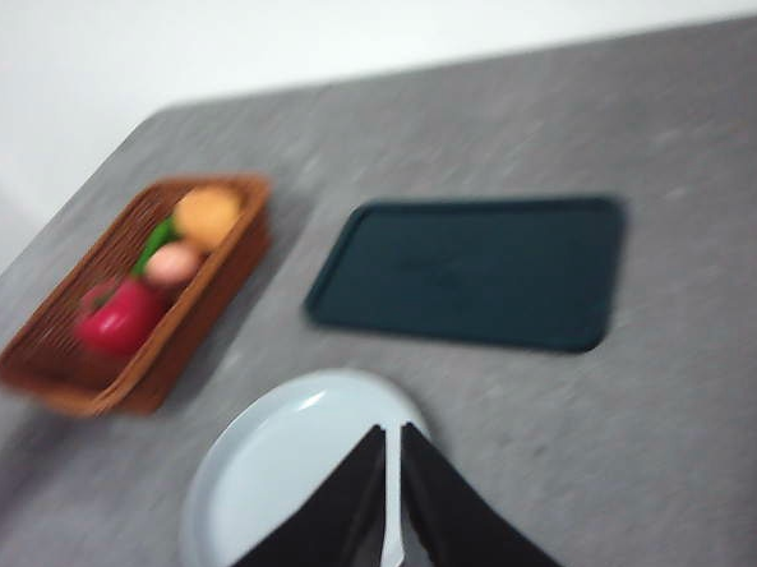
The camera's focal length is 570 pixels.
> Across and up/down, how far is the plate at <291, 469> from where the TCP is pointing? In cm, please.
7.4 to the left, 19.9 down
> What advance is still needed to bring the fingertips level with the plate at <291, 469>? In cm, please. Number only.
25.3
